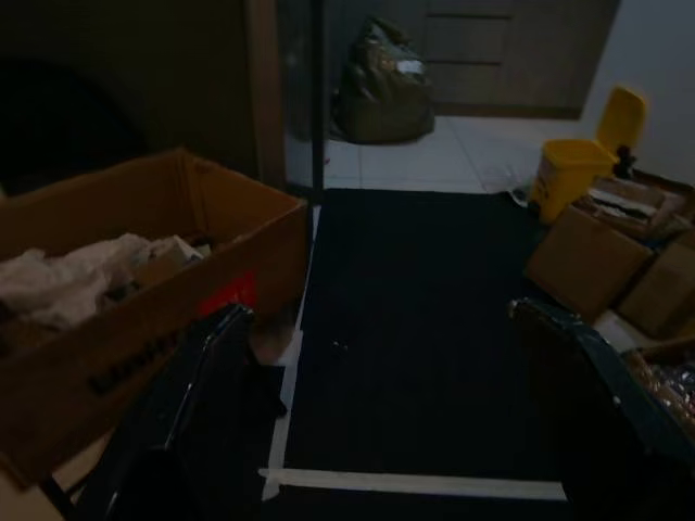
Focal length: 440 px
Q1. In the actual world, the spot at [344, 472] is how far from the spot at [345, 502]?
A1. approx. 2.4 inches

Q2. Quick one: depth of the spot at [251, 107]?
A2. approx. 34.8 inches

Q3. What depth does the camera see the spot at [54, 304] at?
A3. approx. 23.9 inches

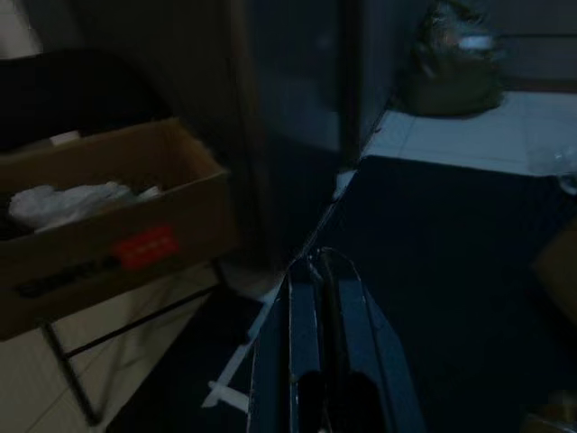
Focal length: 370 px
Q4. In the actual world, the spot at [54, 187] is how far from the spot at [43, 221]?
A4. approx. 5.1 inches

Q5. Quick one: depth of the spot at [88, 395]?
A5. approx. 37.7 inches

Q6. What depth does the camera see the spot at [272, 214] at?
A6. approx. 41.7 inches

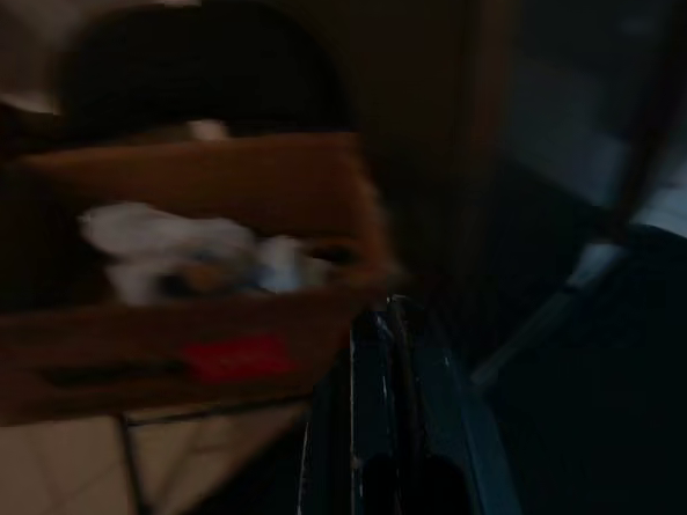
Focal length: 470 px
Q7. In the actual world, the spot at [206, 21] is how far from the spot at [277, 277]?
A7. approx. 17.4 inches

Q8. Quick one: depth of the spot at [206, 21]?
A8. approx. 29.0 inches

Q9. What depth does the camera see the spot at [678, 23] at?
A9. approx. 33.6 inches

